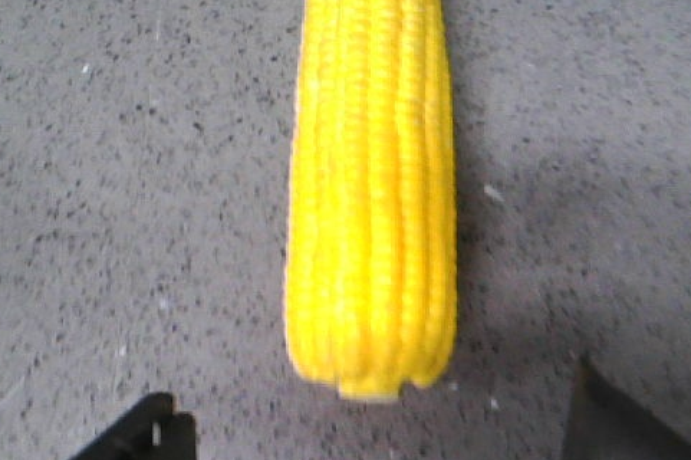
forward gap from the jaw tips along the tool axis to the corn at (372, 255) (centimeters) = 8.4
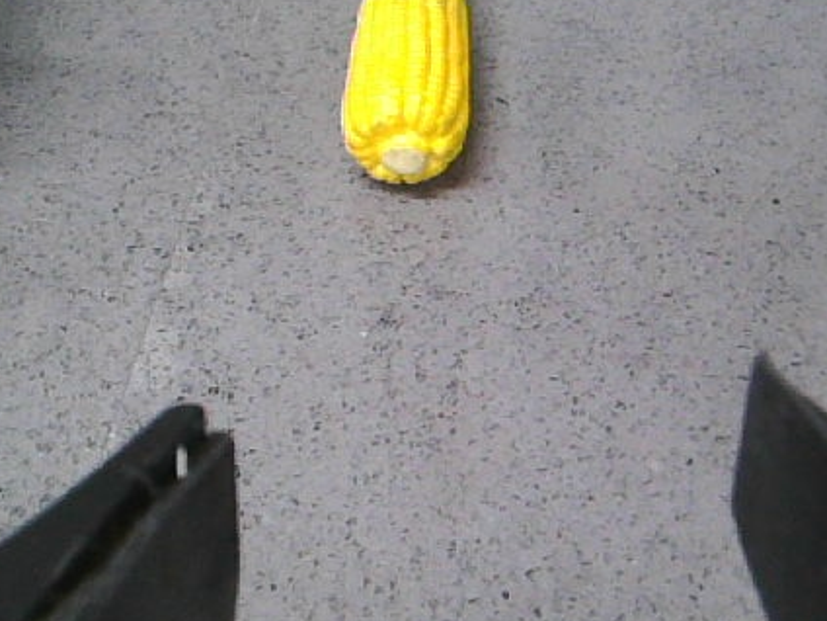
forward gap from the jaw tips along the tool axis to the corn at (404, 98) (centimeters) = 26.4
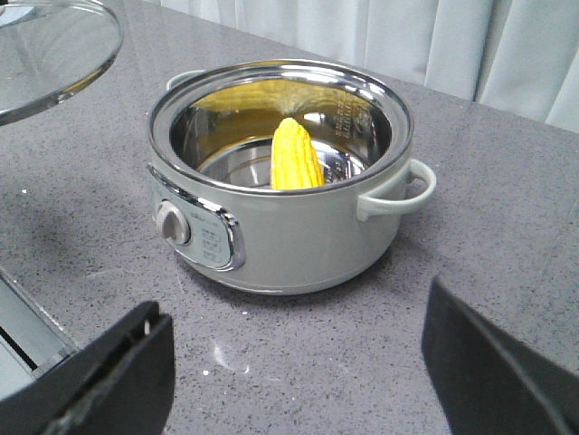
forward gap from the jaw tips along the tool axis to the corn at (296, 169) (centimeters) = 30.0
